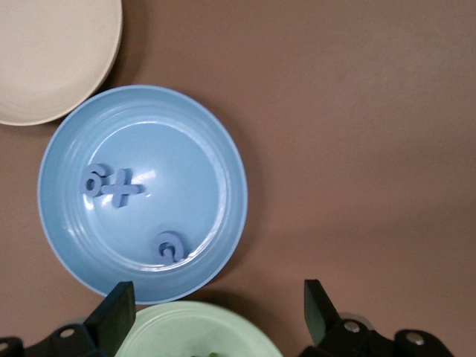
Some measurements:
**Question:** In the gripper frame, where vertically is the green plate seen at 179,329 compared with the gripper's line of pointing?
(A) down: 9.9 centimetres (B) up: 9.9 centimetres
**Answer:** A

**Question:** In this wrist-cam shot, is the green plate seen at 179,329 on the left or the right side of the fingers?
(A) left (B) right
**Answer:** A

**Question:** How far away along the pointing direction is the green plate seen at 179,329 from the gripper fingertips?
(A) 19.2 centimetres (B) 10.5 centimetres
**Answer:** B

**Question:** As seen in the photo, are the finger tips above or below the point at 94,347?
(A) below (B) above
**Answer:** B

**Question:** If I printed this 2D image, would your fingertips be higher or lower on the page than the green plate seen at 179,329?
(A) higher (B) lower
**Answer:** A

